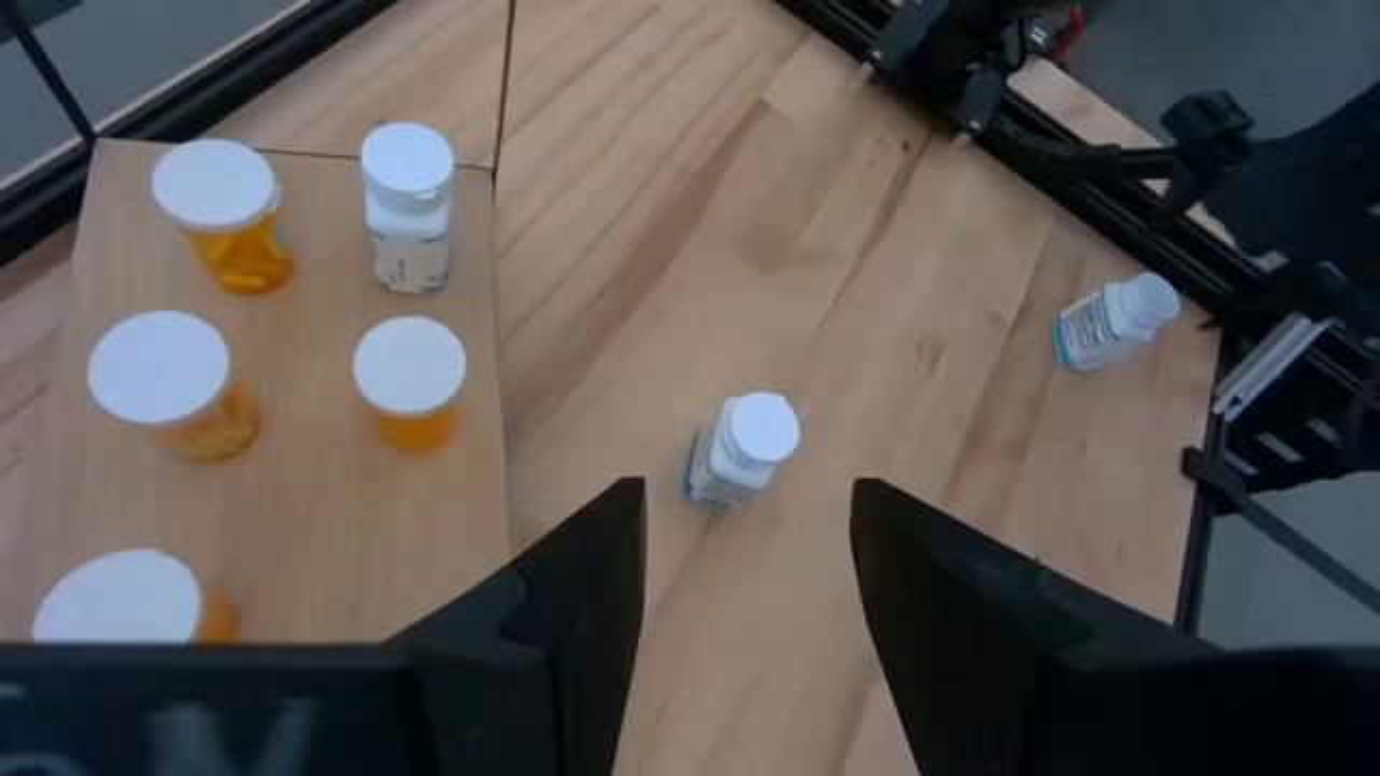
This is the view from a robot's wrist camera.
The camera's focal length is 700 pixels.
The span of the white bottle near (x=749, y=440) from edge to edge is 43 mm.
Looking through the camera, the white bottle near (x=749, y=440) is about 360 mm away.
